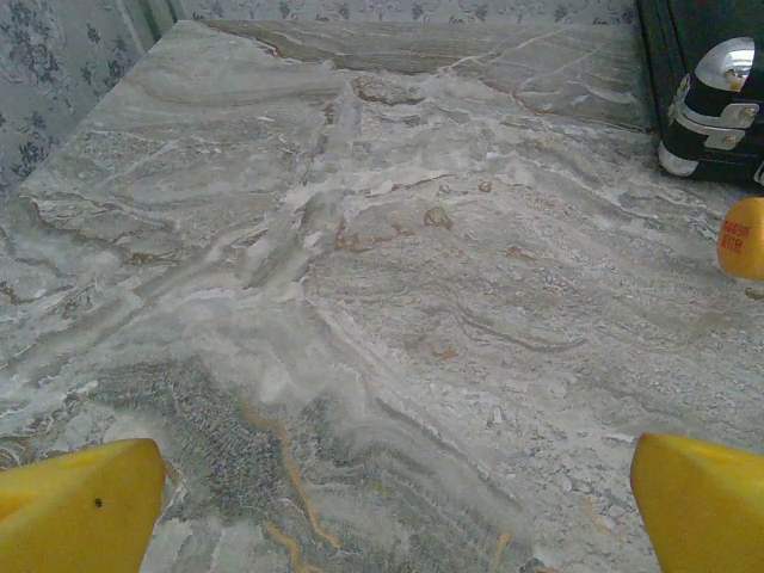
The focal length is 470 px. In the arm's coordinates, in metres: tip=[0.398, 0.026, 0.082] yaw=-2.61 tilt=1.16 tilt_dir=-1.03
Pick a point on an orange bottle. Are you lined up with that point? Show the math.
Orange bottle: at (743, 236)
Spot straight below the gripper: (400, 541)
Offset right in the image ≈ 0.126 m
Offset up in the image ≈ 0.090 m
Image right, in the arm's axes = (cos(yaw), sin(yaw)) = (cos(-2.61), sin(-2.61)) = (-0.862, -0.507)
Image up, in the arm's axes = (-sin(yaw), cos(yaw)) = (0.507, -0.862)
Move = offset right · image right + offset up · image up = 0.126 · (-0.862, -0.507) + 0.090 · (0.507, -0.862) = (-0.063, -0.141) m
New position = tip + move = (0.398, 0.026) + (-0.063, -0.141) = (0.335, -0.115) m
Length of the move = √((-0.063)² + (-0.141)²) = 0.154 m
Lined up (within 0.02 m)? 0.154 ≥ 0.02, so no
